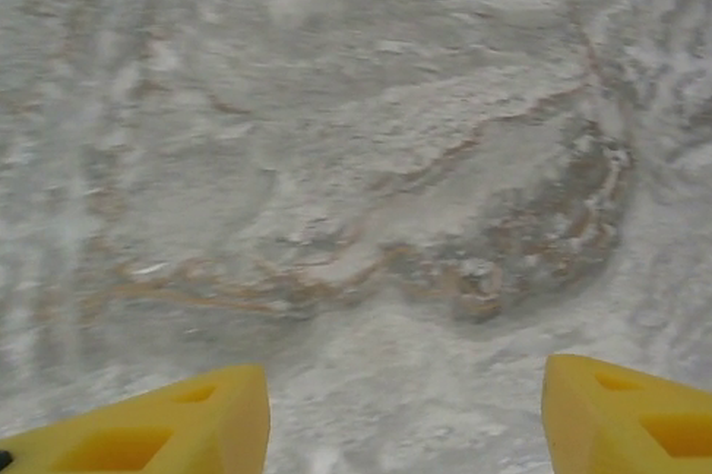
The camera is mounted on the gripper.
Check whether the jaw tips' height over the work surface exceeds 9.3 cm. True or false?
true
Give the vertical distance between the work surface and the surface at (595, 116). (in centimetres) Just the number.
0.0
